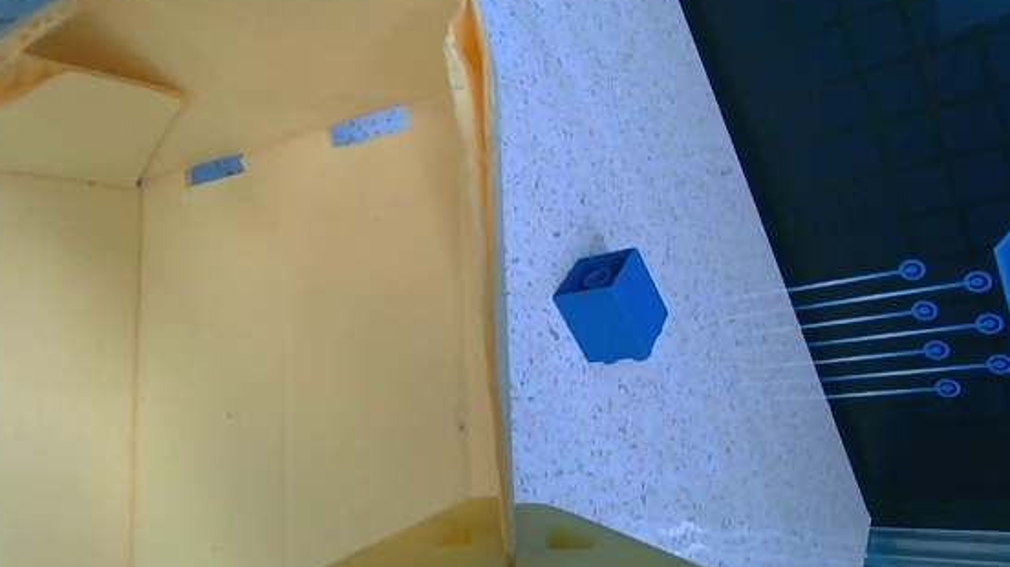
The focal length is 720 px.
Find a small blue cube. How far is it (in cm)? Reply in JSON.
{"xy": [608, 300], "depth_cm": 30.6}
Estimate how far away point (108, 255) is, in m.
0.165
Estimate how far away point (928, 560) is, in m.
0.623
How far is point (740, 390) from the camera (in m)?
0.463
